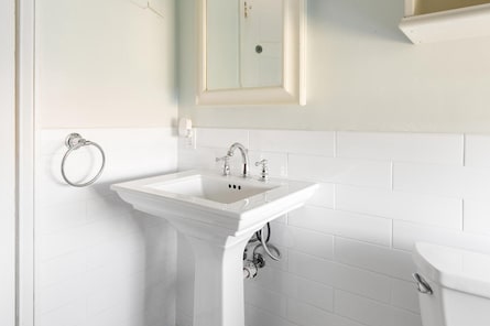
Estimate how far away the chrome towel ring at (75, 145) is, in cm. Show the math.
Endpoints: (77, 132), (77, 187)
True span ≈ 21.7 cm
Apparent span = 187 − 132 = 55 px
Focal length ≈ 320 px
Distance = focal length × true span / apparent span = 320 × 21.7 / 55 = 126.3 cm
